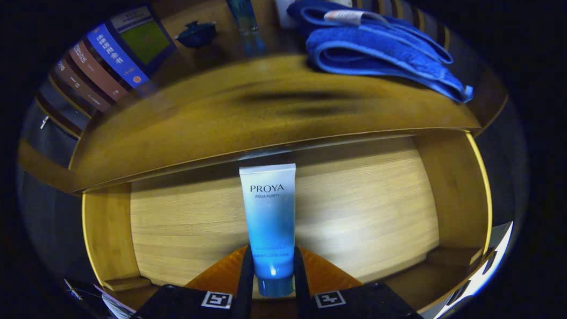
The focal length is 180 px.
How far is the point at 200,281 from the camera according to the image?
67 millimetres

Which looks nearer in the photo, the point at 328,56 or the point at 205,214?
the point at 328,56

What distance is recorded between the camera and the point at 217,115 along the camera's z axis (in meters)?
0.123

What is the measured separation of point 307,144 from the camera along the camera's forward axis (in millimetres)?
109

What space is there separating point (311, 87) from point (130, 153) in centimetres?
17.2

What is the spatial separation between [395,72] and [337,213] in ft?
0.587

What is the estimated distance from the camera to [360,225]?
17.7 centimetres

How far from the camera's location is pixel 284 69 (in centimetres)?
14.3

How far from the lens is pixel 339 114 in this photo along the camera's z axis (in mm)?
113

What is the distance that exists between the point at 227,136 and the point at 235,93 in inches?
1.95

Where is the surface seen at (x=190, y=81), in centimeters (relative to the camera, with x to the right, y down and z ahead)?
(-9.7, -10.0, 15.4)

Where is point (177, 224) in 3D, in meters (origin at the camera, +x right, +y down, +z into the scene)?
(-0.145, 0.098, 0.193)

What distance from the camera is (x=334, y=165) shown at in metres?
0.210

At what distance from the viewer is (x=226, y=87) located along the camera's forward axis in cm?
13.8

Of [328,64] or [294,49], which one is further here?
[294,49]

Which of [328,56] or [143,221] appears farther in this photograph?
[143,221]

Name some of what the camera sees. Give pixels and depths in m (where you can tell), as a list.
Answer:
- tabletop (249, 117): 0.118 m
- folded blue towel (378, 55)
- open wooden drawer (383, 203): 0.185 m

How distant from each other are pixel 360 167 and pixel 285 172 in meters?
0.142
